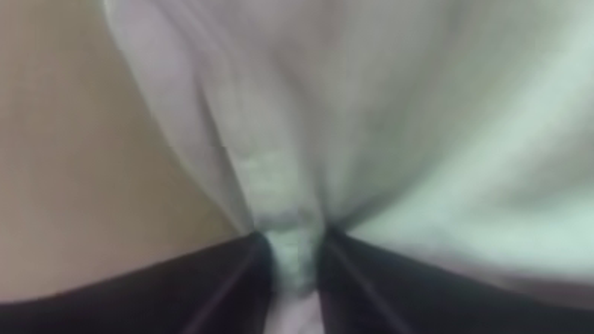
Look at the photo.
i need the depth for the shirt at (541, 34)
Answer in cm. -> 9.0 cm
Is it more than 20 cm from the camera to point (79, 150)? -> no
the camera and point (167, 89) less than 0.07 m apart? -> no
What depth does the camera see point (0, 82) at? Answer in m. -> 0.096 m
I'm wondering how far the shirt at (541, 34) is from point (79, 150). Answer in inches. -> 3.8 in
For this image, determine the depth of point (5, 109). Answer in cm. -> 9.9 cm
